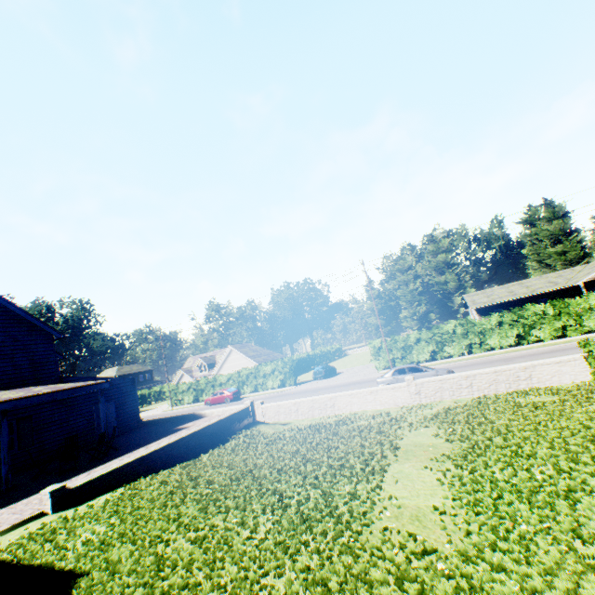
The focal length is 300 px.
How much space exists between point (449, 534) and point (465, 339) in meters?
28.7

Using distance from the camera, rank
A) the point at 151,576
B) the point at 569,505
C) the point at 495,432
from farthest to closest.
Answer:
the point at 495,432 → the point at 151,576 → the point at 569,505

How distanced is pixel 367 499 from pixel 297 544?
5.28ft

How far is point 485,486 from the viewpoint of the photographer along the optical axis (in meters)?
5.21

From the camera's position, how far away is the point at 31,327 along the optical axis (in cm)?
1761

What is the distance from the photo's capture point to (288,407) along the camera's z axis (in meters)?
19.3

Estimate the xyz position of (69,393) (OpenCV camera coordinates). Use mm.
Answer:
(-10771, 4541, 14039)

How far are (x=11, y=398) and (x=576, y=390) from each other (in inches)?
905

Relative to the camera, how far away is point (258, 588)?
12.4 ft

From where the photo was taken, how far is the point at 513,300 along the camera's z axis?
130ft

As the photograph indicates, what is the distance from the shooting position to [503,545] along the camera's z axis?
12.2ft

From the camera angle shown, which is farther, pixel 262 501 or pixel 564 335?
pixel 564 335

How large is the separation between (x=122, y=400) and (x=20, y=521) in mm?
13531

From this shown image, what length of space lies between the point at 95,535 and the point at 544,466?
30.6 feet

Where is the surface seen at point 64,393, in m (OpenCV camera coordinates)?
(-10.86, 4.49, 13.88)

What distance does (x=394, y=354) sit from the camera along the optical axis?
32.0m

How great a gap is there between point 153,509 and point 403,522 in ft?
19.2

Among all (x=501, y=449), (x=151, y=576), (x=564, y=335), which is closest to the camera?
(x=151, y=576)

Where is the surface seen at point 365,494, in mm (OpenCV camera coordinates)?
(1307, 3762, 5691)

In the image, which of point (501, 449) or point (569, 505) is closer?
point (569, 505)

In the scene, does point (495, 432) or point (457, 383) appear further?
point (457, 383)

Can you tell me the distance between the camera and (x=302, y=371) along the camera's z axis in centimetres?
5662

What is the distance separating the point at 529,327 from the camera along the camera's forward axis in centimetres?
2695
